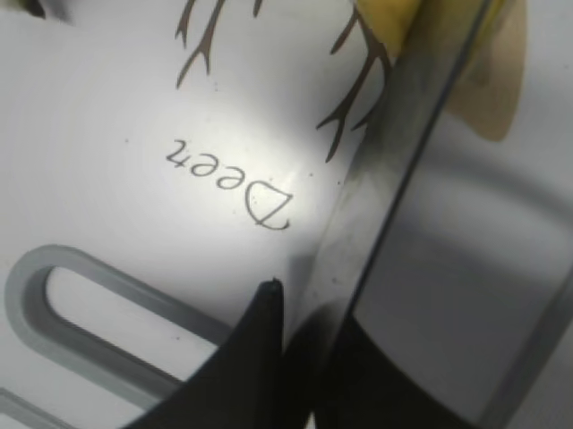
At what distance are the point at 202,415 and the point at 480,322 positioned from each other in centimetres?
10.8

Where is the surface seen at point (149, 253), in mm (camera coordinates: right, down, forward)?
(-48, 18, 151)

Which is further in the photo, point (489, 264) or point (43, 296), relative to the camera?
point (43, 296)

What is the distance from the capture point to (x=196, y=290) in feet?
0.493

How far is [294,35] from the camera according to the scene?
0.444 feet

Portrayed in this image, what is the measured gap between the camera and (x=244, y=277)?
0.148 meters

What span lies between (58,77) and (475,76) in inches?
5.20

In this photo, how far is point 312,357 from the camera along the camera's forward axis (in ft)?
0.292

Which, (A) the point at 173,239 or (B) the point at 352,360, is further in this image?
(A) the point at 173,239

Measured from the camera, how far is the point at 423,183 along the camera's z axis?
0.138 m

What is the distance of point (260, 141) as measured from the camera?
0.141m

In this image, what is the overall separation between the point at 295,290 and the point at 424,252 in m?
0.044

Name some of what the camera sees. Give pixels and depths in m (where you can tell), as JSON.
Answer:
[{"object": "board", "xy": [107, 135], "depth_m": 0.147}, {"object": "banana", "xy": [386, 17], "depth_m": 0.129}, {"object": "blade", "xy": [393, 179]}]

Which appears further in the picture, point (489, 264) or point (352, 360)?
point (489, 264)

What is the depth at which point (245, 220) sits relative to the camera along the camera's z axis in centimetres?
14.5

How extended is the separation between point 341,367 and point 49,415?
0.138m

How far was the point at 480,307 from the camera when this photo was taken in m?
0.141

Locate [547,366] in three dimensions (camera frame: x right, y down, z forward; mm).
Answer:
(83, 54, 143)
